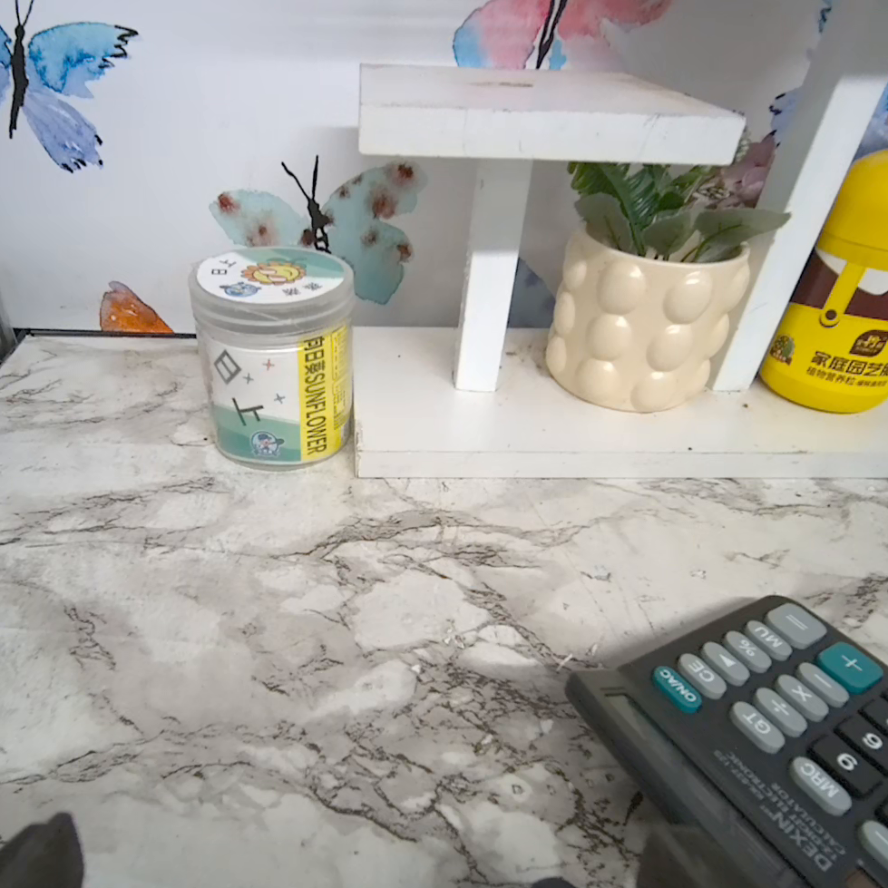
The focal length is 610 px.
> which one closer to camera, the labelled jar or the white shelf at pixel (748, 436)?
The labelled jar is closer to the camera.
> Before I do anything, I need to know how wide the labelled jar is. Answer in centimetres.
About 7.5 cm across.
